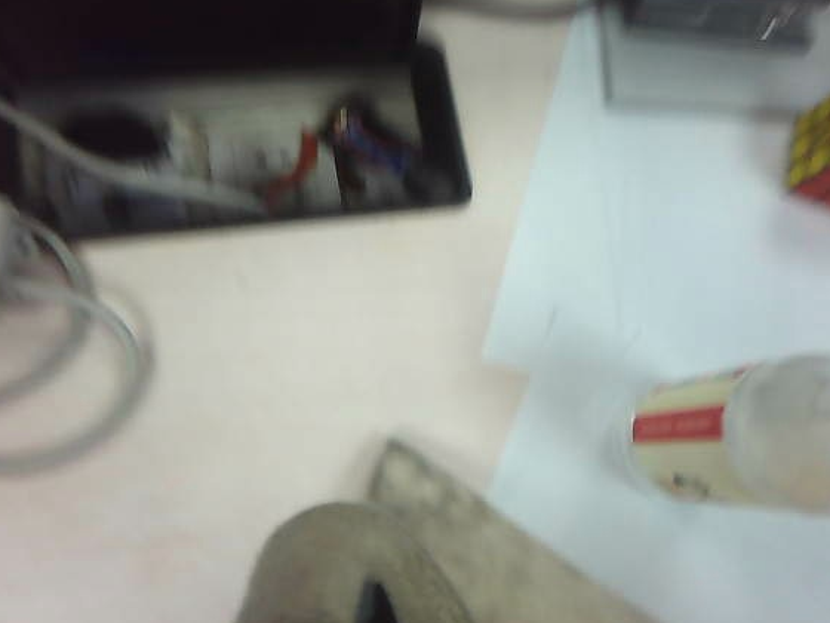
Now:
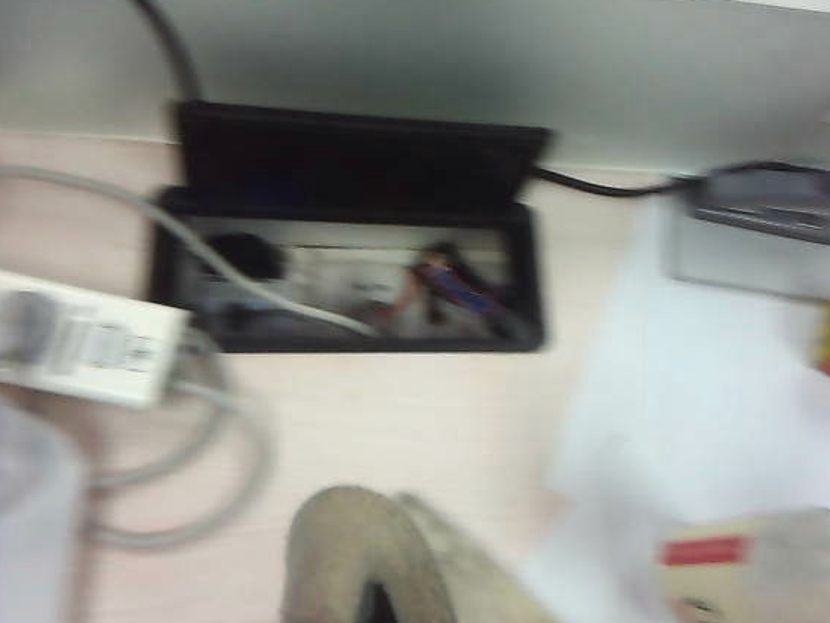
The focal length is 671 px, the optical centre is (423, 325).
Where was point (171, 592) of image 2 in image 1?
[47, 517]
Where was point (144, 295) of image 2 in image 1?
out of view
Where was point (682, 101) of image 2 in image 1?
out of view
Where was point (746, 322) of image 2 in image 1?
[699, 142]
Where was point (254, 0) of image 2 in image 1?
out of view
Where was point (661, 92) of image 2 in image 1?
out of view
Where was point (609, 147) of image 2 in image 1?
out of view
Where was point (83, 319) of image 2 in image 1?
out of view
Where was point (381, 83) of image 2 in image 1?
out of view
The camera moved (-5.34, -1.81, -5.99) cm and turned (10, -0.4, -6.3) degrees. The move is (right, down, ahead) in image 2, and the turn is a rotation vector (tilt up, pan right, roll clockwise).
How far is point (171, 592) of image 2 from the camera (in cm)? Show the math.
Same point in image 1: (47, 517)
Lens distortion: small
Without the rotation = (47, 517) rotated by (-10, 0.4, 6.3) degrees = (3, 604)
Parallax in x = 3 - 171 = -168 px
Pixels from centre = 3 - 423 = -420 px
Depth = (focal length * move right - pixels from centre * move ahead) / parallax = (671 * (-5.34) - (-420) * (-5.99)) / (-168) = (-3583.14 - 2515.8) / (-168) = -6098.94 / (-168) = 36.3 cm
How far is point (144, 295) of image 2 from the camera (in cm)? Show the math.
Same point in image 1: out of view, so can't triangulate
Depth by eye: about 41.4 cm
